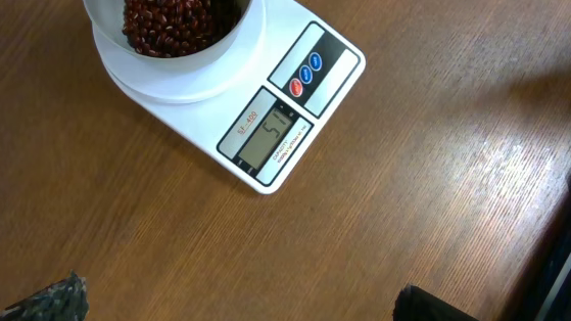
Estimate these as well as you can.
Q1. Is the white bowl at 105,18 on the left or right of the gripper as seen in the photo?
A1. left

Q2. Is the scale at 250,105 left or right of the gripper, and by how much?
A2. right: 4 mm

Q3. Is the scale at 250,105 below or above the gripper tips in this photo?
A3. above

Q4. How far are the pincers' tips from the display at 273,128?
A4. 205 mm

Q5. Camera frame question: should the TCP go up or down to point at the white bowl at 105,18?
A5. up

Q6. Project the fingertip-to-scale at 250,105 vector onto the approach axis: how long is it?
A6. 210 mm

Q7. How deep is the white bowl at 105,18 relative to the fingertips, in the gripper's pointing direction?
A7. 201 mm

